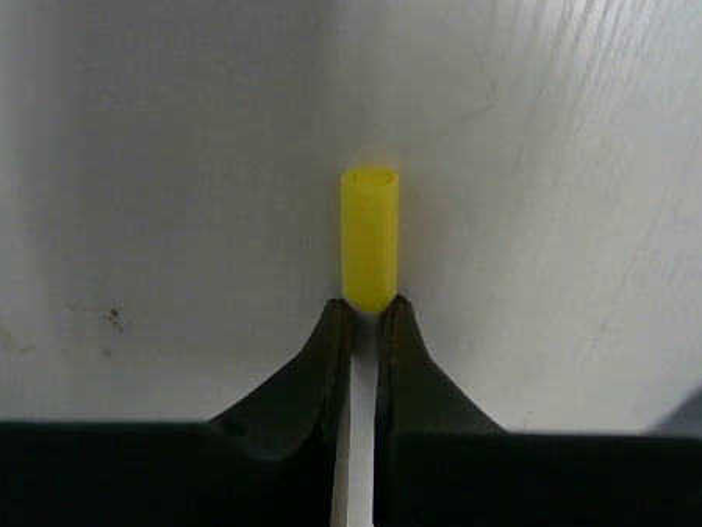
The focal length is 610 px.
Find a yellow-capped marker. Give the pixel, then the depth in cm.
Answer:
[369, 229], 13.0 cm

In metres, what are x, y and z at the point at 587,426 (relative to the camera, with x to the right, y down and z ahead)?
(0.066, 0.046, 0.168)

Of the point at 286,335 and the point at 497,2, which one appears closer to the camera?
the point at 497,2

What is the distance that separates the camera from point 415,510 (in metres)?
0.031

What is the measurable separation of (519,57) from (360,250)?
0.169 ft

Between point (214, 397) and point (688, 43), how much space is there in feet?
0.463

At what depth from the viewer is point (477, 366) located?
15.8cm

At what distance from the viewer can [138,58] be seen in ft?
0.395

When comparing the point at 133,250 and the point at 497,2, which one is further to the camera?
the point at 133,250

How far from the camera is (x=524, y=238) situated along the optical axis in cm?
13.6

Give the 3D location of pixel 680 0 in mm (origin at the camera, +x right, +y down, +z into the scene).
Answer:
(61, -48, 106)

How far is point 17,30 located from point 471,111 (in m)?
0.088

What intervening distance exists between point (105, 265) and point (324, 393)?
81mm

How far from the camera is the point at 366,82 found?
0.119 metres

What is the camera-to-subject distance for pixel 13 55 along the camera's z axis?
0.400ft

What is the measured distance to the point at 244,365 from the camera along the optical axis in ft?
0.534

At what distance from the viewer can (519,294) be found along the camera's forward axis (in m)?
0.145
